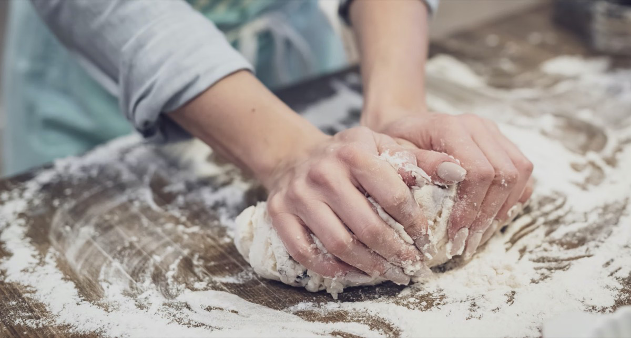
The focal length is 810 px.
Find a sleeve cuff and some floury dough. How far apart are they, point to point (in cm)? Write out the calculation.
Sleeve cuff: at (173, 71), depth: about 65.7 cm
Floury dough: at (299, 276), depth: about 61.5 cm
Gap across the image: about 19.0 cm
Depth gap = 65.7 - 61.5 = 4.2 cm
Total distance = sqrt(gap across the image^2 + depth gap^2) = sqrt(19.0^2 + 4.2^2) = 19.5 cm
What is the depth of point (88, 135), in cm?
87.1
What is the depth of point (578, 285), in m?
0.604
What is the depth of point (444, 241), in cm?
62.1
